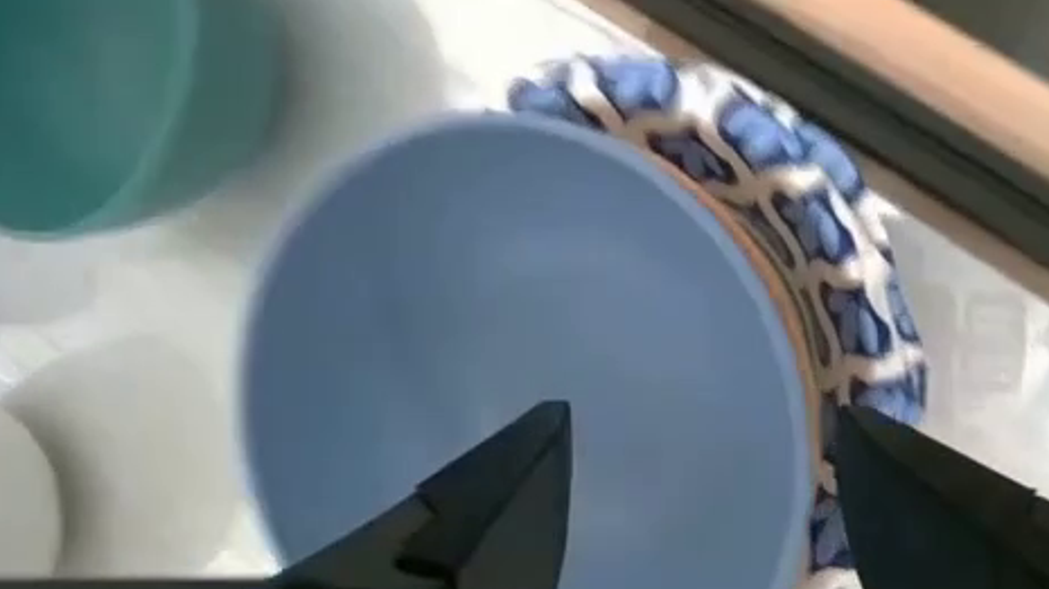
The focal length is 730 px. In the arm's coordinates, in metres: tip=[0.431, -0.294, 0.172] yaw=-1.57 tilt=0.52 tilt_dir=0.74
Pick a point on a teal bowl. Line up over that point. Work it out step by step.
Teal bowl: pixel (91, 23)
Spot straight below the gripper: (827, 371)
Offset right in the picture ≈ -0.315 m
Offset up in the picture ≈ 0.151 m
Picture right, in the arm's axes = (cos(yaw), sin(yaw)) = (cos(-1.57), sin(-1.57)) = (0.001, -1.000)
Picture up, in the arm's axes = (-sin(yaw), cos(yaw)) = (1.000, 0.001)
Move = offset right * picture right + offset up * picture up = -0.315 * (0.001, -1.000) + 0.151 * (1.000, 0.001) = (0.151, 0.315) m
Goal = tip + move = (0.431, -0.294) + (0.151, 0.315) = (0.582, 0.021) m
Length of the move = sqrt(0.151^2 + 0.315^2) = 0.349 m
Lined up before moving (within 0.02 m)? 0.349 >= 0.02, so no
